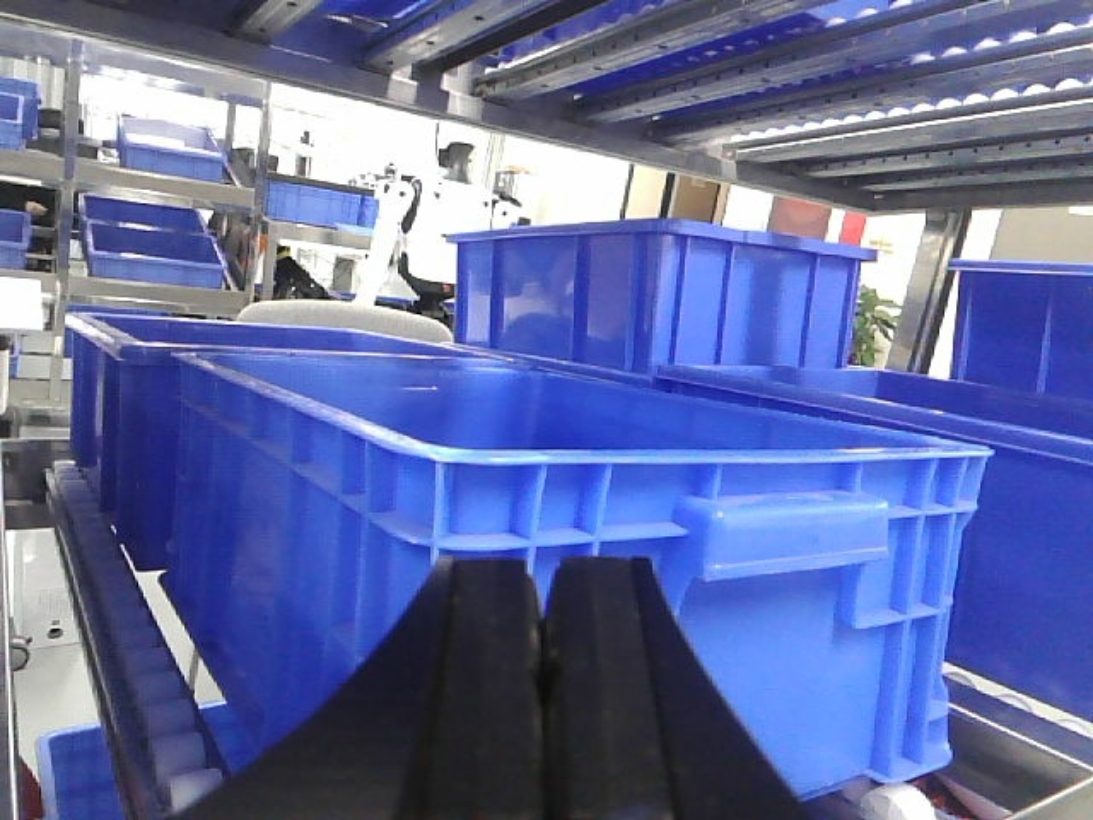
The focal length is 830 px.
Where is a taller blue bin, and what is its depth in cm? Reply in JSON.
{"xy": [658, 296], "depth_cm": 83.7}
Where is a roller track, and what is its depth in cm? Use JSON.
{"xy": [122, 650], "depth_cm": 51.6}
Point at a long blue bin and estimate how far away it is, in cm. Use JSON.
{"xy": [562, 496], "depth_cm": 29.4}
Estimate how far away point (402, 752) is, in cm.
7.5
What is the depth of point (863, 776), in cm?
42.0
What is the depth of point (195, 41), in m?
0.882
